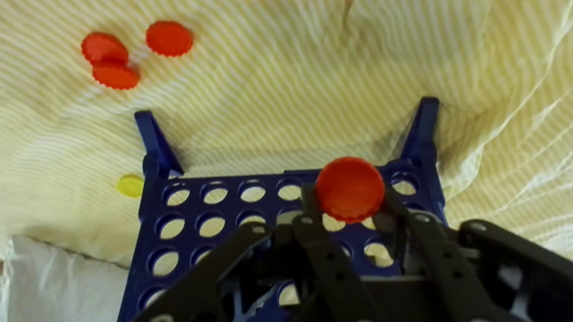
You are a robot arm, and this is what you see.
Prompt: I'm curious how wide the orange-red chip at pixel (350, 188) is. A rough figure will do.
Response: approx. 31 millimeters

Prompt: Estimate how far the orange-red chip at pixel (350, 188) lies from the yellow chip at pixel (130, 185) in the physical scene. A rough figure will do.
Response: approx. 303 millimeters

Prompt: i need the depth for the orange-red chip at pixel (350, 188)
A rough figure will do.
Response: approx. 146 millimeters

